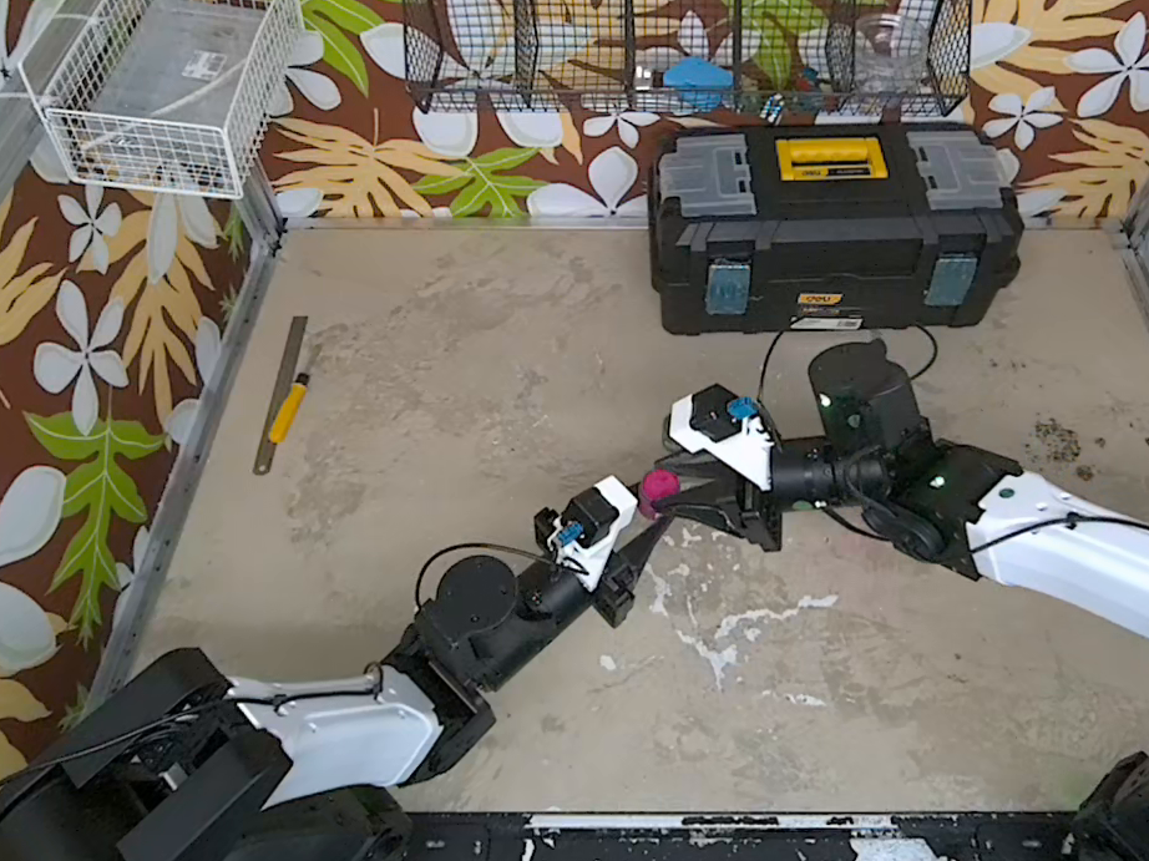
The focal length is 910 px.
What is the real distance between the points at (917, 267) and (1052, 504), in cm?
47.1
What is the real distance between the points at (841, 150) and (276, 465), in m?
0.730
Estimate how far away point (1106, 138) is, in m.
1.172
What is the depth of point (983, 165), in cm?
106.2
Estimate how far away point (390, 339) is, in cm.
111.6
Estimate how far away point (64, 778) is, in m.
0.452
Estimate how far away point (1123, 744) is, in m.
0.834
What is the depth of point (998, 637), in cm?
88.8
